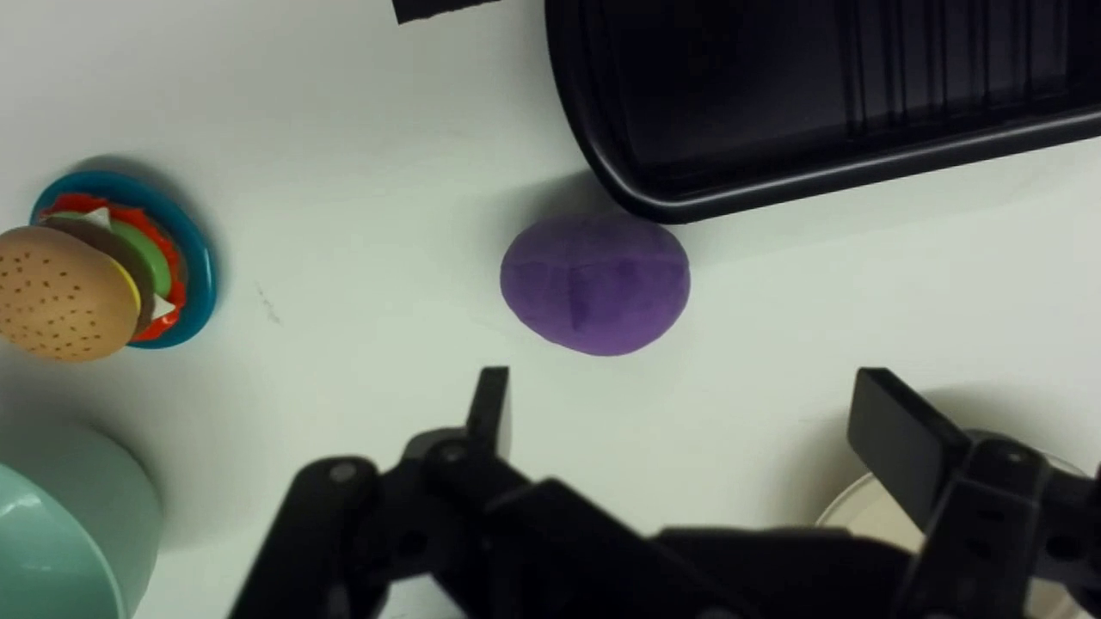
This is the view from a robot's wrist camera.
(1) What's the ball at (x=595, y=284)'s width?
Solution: 8.2 cm.
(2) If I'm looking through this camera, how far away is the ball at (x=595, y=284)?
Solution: 25.3 cm.
